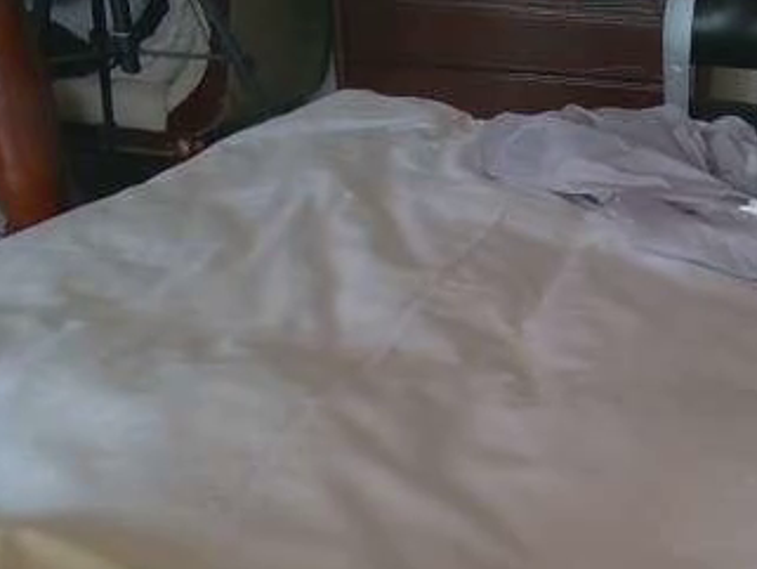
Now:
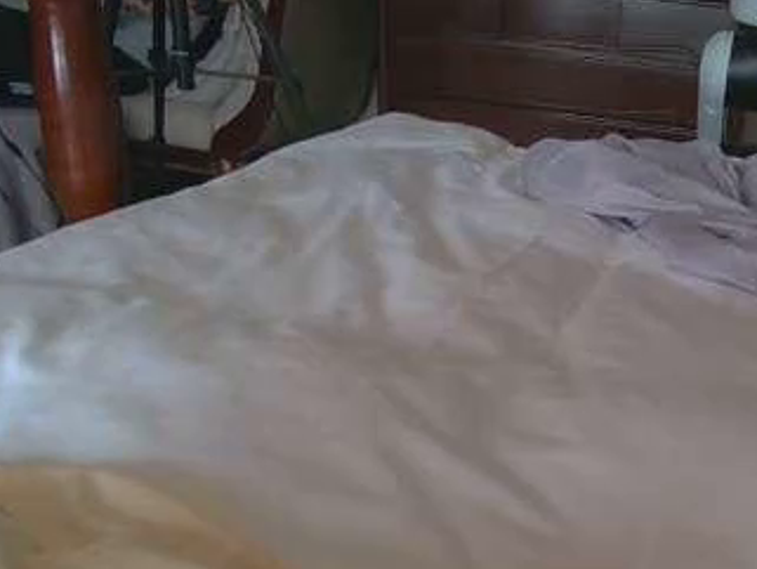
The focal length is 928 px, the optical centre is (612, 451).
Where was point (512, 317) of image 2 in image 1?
[472, 316]
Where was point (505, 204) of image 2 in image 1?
[465, 186]
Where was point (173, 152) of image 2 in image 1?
[126, 135]
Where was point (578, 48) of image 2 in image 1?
[539, 6]
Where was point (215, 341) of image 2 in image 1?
[154, 366]
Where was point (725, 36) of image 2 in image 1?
out of view
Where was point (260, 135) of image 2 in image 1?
[216, 115]
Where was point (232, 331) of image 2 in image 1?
[173, 353]
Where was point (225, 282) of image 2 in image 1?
[167, 294]
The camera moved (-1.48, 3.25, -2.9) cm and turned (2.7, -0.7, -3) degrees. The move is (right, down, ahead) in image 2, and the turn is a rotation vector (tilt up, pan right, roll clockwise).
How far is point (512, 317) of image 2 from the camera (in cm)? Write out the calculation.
Same point in image 1: (472, 316)
Lens distortion: small
Corrected for the turn = (472, 316) rotated by (-2.7, 0.7, 3) degrees = (490, 354)
Disparity in y = 354 - 317 = 37 px
Pixels from centre = 354 - 451 = -97 px
Depth = (focal length * move down - pixels from centre * move ahead) / disparity = (928 * 3.25 - (-97) * (-2.9)) / 37 = (3016 - 281.3) / 37 = 2734.7 / 37 = 73.9 cm
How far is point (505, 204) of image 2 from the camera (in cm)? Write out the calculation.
Same point in image 1: (465, 186)
Lens distortion: small
Corrected for the turn = (465, 186) rotated by (-2.7, 0.7, 3) degrees = (491, 226)
Disparity in y = 226 - 204 = 22 px
Pixels from centre = 226 - 451 = -225 px
Depth = (focal length * move down - pixels from centre * move ahead) / disparity = (928 * 3.25 - (-225) * (-2.9)) / 22 = (3016 - 652.5) / 22 = 2363.5 / 22 = 107.4 cm
